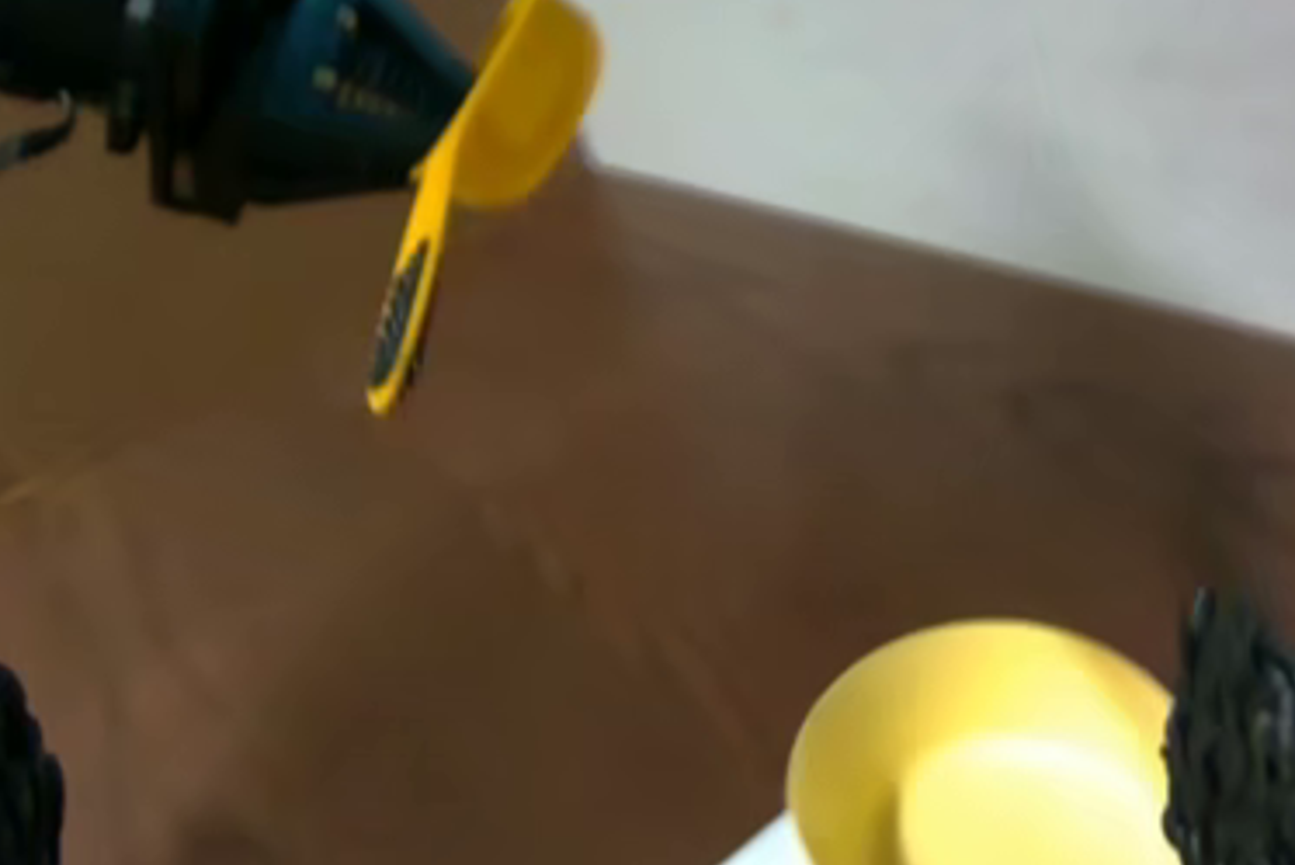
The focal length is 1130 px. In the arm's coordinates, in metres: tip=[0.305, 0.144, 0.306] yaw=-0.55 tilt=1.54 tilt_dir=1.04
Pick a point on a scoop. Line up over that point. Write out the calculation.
Scoop: pixel (498, 123)
Where the gripper would land: below the picture
Error right in the picture ≈ -0.020 m
Error up in the picture ≈ 0.206 m
Picture right, in the arm's axes = (cos(yaw), sin(yaw)) = (cos(-0.55), sin(-0.55)) = (0.853, -0.523)
Picture up, in the arm's axes = (-sin(yaw), cos(yaw)) = (0.523, 0.853)
Move = error right × picture right + error up × picture up = -0.020 × (0.853, -0.523) + 0.206 × (0.523, 0.853) = (0.091, 0.186) m
Target = tip + move = (0.305, 0.144) + (0.091, 0.186) = (0.396, 0.330) m
Length of the move = √(0.091² + 0.186²) = 0.207 m
Lined up to begin with (within 0.02 m)? 0.207 ≥ 0.02, so no
